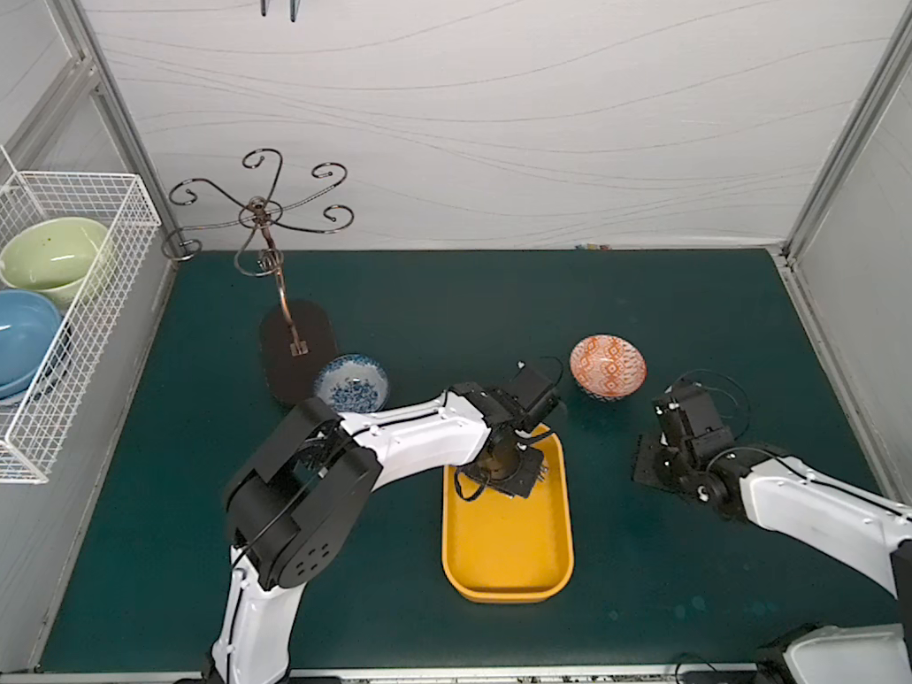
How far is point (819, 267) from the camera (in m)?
1.21
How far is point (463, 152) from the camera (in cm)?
112.6
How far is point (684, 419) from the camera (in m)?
0.73
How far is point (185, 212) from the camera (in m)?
1.18
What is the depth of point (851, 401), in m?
1.08
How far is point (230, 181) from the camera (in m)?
0.87
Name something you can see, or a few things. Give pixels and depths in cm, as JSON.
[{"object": "red white patterned bowl", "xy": [608, 365], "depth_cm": 105.8}, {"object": "metal mug tree stand", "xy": [263, 216], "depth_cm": 83.9}]
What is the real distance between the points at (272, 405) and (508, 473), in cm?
43.1
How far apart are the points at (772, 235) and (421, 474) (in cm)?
97.6
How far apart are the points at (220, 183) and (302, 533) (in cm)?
53.6
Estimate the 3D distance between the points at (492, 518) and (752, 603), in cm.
35.0
